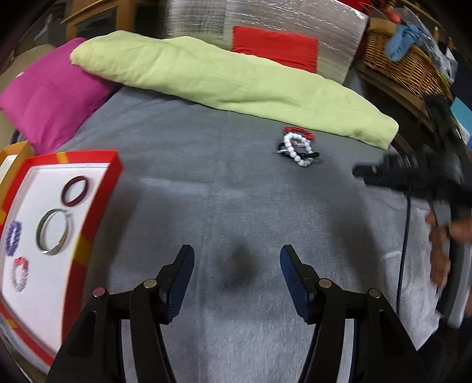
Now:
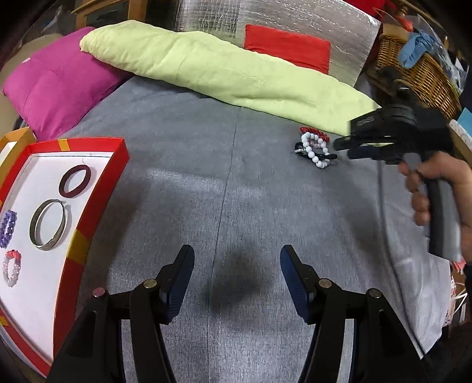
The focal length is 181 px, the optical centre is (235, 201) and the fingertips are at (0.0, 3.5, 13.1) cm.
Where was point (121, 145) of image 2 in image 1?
[115, 156]
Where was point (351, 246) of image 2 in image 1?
[334, 240]
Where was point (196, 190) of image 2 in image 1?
[184, 194]
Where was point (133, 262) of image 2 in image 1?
[131, 261]
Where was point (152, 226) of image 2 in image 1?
[146, 228]
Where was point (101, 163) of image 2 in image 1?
[98, 174]
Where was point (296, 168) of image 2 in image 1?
[278, 168]
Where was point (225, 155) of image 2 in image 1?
[211, 159]
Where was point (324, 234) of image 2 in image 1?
[306, 230]
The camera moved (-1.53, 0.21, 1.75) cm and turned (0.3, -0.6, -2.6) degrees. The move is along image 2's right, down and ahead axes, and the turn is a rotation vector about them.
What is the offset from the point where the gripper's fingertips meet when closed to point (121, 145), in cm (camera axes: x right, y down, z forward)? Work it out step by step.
Same point in image 1: (115, 156)
Lens distortion: too large to triangulate
Estimated depth ~ 16.2 cm
Right of the camera ~ -12.4 cm
Down from the camera ~ -6.2 cm
Offset = (right, down, depth) - fingertips = (-12.4, -6.2, 16.2) - (0.0, 3.5, 13.1) = (-12.4, -9.7, 3.1) cm
Is that point where the fingertips would close? no
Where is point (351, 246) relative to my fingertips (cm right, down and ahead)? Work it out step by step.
Same point in image 1: (334, 240)
Lens distortion: too large to triangulate
Estimated depth ~ 17.2 cm
Right of the camera ~ 13.2 cm
Down from the camera ~ 5.1 cm
Offset = (right, down, depth) - fingertips = (13.2, 5.1, 17.2) - (0.0, 3.5, 13.1) = (13.2, 1.6, 4.1) cm
Is that point where the fingertips would close? no
